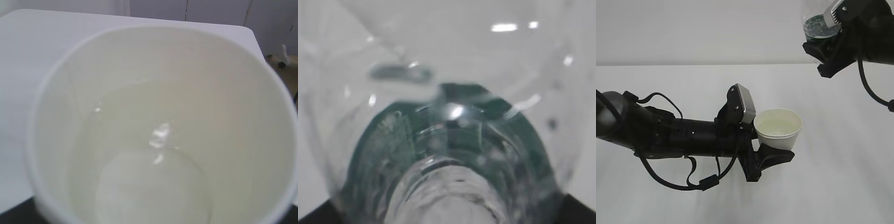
Question: Is the separation between the point at (592, 80) and the camera under 70 cm? (Y/N)
Answer: Y

Question: Is the separation between the point at (586, 168) and the camera under 30 cm? (Y/N)
Answer: N

Question: Is the separation between the point at (590, 165) and the camera under 20 cm? (Y/N)
Answer: N

Question: Is the separation between the point at (592, 185) and the camera under 100 cm? (Y/N)
Answer: Y

